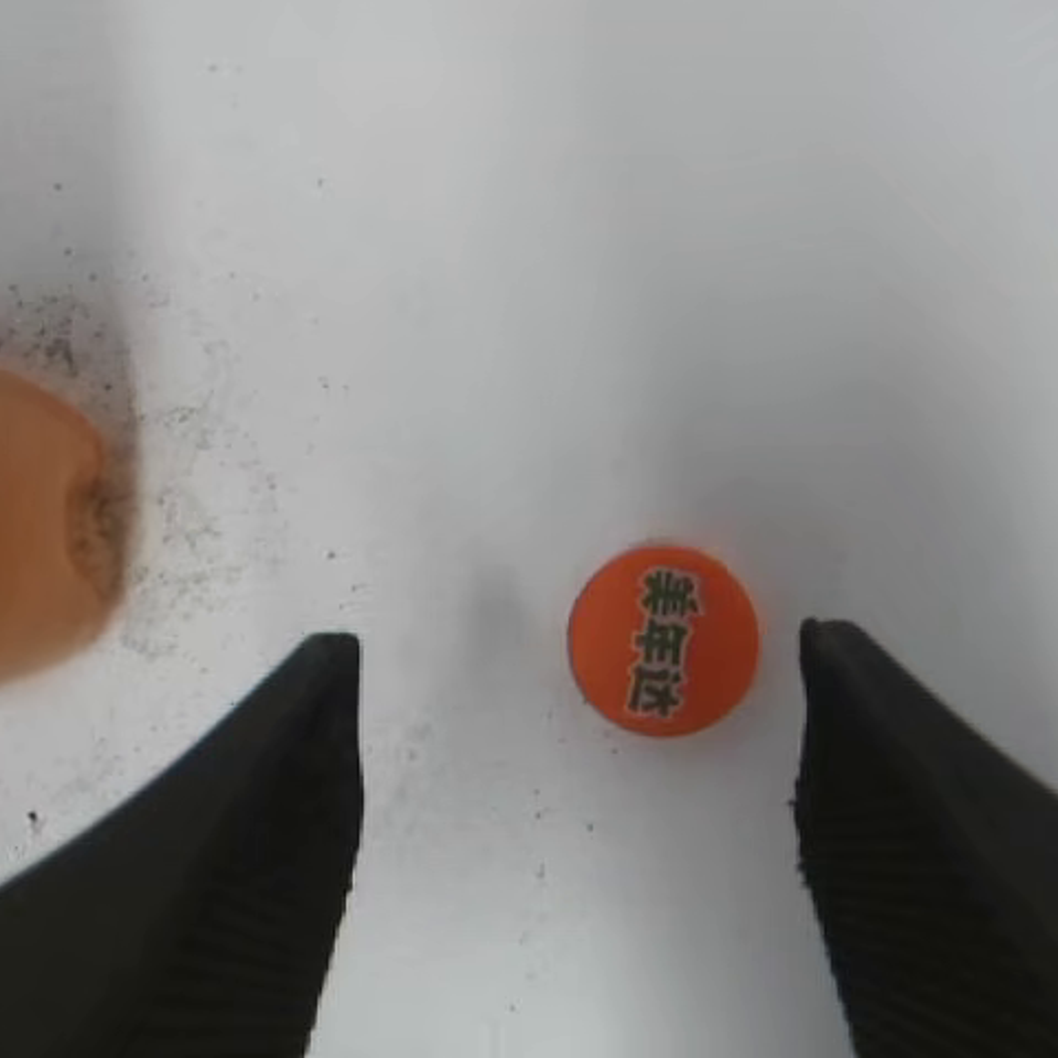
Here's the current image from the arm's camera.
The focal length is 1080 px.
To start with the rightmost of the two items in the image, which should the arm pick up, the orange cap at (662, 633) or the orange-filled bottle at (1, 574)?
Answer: the orange cap
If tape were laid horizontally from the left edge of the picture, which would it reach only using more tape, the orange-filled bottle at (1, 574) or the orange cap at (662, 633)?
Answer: the orange cap
